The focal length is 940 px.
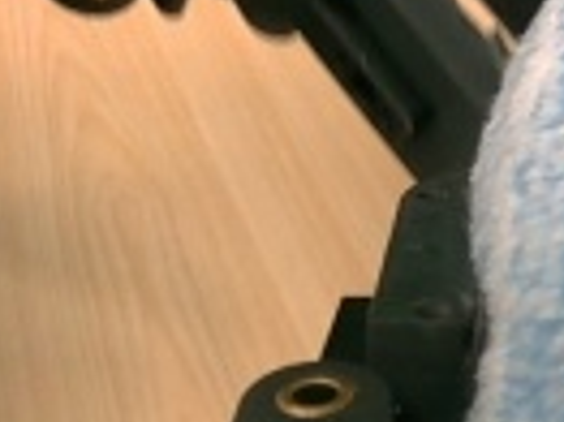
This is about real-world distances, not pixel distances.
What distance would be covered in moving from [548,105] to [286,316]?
0.22 m

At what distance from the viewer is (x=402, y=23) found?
12.9 cm

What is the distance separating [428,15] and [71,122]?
0.898 feet

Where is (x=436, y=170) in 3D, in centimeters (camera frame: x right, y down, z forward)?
(2.3, -0.6, 13.6)

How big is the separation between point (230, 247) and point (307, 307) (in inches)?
1.53

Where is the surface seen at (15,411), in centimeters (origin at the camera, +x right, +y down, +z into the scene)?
(-7.4, 5.8, 29.9)

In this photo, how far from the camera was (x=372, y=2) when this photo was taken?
130 millimetres

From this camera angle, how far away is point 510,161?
8.2cm

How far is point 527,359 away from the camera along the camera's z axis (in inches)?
2.75

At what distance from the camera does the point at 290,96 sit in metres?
0.37

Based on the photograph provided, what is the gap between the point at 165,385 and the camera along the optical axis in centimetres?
29.2

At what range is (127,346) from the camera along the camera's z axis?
1.002 ft

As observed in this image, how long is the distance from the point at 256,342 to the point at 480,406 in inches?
8.83

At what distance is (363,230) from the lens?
1.029 ft

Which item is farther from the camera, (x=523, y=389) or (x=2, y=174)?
(x=2, y=174)

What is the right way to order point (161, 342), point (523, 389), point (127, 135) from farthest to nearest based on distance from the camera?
point (127, 135), point (161, 342), point (523, 389)

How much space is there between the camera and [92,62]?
0.41m

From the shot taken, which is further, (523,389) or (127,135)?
(127,135)

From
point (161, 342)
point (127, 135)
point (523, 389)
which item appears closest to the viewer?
point (523, 389)

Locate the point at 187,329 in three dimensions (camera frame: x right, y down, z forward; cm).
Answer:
(-2.7, 3.6, 30.4)

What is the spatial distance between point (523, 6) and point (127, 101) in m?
0.25
